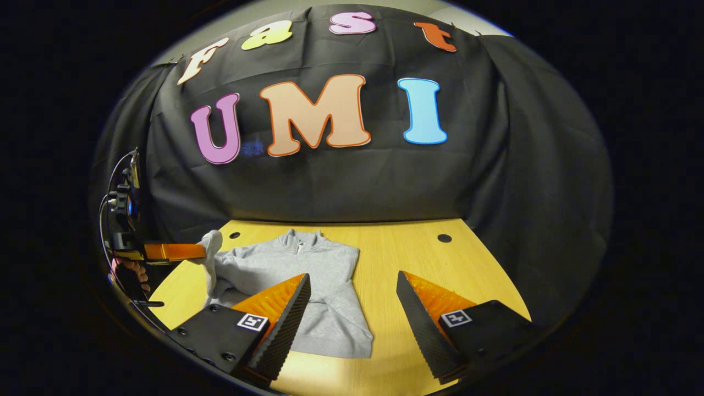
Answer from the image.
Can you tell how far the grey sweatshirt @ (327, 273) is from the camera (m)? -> 0.431 m.
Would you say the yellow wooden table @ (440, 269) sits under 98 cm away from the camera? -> Yes.
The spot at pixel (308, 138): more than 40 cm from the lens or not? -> Yes.
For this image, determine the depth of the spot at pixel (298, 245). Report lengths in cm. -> 57.4 cm.
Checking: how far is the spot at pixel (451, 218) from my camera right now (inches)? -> 27.4 in.
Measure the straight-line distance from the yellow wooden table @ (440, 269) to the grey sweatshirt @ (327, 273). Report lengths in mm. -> 324 mm.
